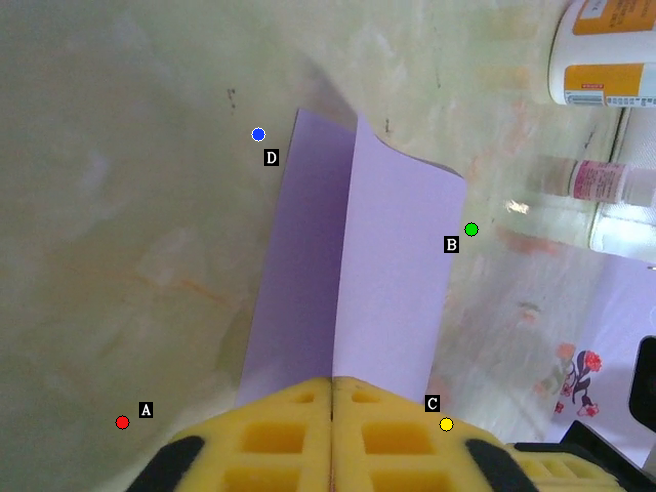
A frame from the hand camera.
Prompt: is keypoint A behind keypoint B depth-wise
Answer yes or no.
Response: No.

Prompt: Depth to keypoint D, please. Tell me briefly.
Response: Keypoint D lies at roughly 3.3 in from the camera.

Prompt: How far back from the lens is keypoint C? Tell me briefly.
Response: From where the picture was taken, keypoint C is about 2.7 in away.

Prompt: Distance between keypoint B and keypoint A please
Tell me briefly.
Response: The vector from keypoint B to keypoint A has a length of 6.0 in.

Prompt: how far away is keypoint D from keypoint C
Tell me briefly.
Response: Measured point to point, keypoint C and keypoint D are 2.6 in apart.

